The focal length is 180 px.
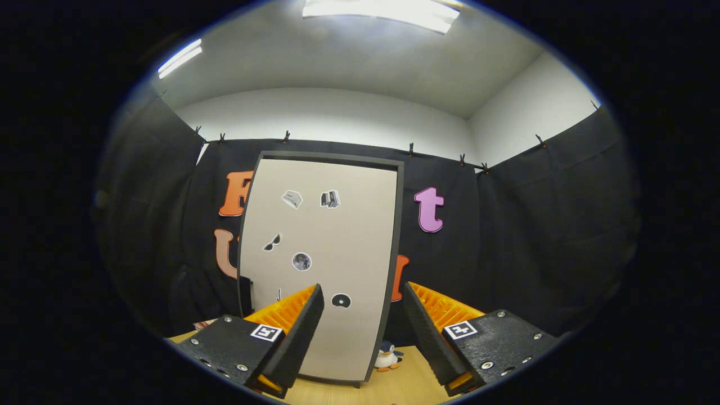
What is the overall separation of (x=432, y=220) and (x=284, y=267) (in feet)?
2.79

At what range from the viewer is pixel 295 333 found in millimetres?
72

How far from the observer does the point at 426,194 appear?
1008mm

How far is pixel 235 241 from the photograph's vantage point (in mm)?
754

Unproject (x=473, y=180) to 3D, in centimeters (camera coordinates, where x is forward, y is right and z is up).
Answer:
(109.0, 74.0, 23.2)

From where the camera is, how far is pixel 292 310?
0.10 m

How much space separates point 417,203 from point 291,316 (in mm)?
960

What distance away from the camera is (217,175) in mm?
795

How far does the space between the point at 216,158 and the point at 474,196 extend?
5.468 feet

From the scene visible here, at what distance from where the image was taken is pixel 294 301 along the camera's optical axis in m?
0.11

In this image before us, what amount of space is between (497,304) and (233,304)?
147.4 cm

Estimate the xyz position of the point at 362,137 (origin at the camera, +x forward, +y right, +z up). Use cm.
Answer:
(124.8, -2.0, 60.4)

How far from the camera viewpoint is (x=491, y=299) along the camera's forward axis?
0.77 m

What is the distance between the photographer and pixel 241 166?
84.0 centimetres

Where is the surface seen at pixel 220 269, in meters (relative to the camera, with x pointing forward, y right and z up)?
(0.697, -0.760, -0.357)

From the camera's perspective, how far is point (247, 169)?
84.5 cm
